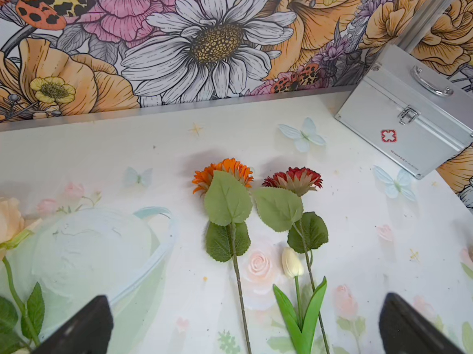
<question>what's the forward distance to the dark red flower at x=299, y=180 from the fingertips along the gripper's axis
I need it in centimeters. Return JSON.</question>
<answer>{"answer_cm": 34.4}</answer>
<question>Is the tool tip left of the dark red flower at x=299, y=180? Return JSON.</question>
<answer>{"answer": true}</answer>
